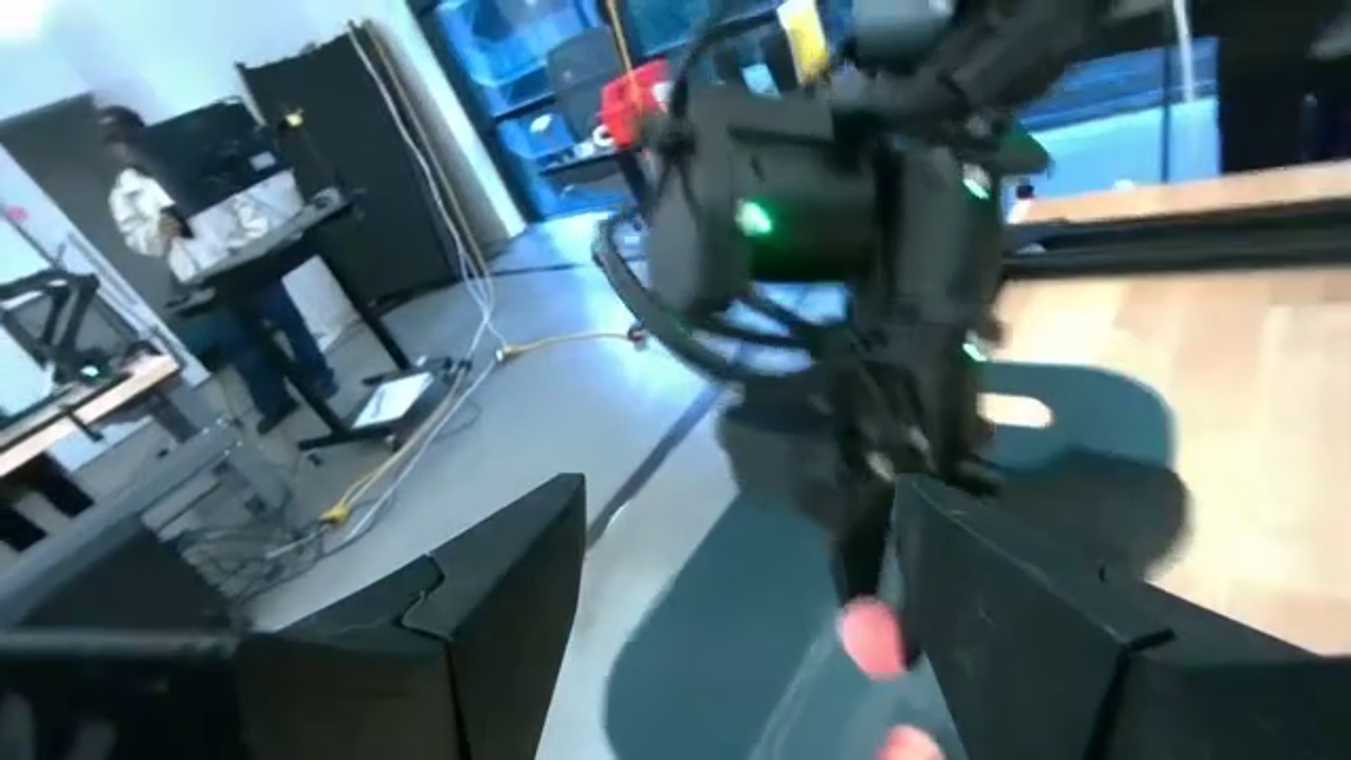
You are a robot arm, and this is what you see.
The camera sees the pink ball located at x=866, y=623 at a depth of 29.1 cm.
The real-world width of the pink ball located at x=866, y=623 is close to 2.5 cm.
